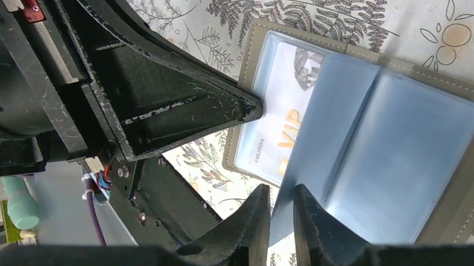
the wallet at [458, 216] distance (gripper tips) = 3.5 inches
